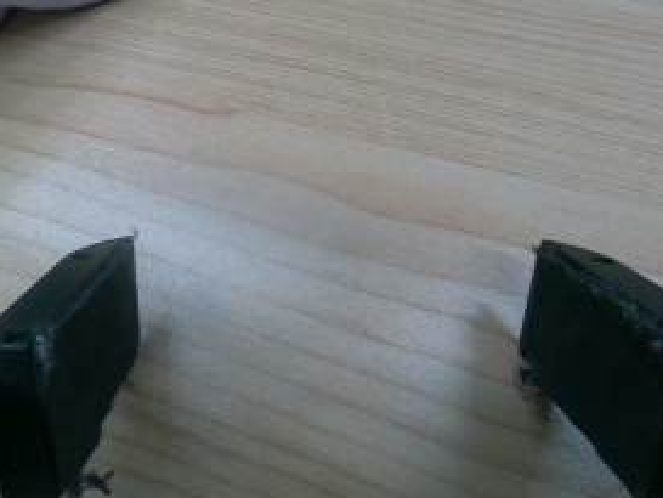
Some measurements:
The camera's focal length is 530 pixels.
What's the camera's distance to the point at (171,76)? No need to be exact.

I'd say 134 mm.

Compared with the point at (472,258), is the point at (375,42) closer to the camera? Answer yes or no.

No.

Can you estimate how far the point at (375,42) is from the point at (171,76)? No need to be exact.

Straight line: 56 mm.

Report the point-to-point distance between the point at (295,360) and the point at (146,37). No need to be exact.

99 mm

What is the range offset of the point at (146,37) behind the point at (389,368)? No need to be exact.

Around 38 mm deeper.

